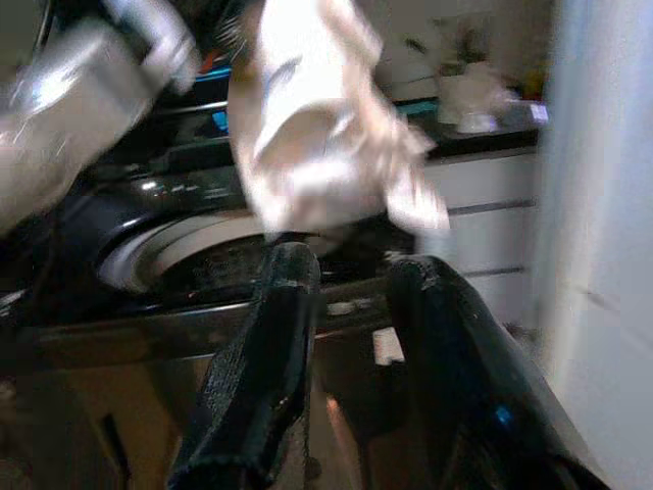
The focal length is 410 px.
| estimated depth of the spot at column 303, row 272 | 0.086 m |
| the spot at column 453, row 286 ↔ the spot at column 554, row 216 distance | 0.304 m |
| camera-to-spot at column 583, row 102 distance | 0.286 m |
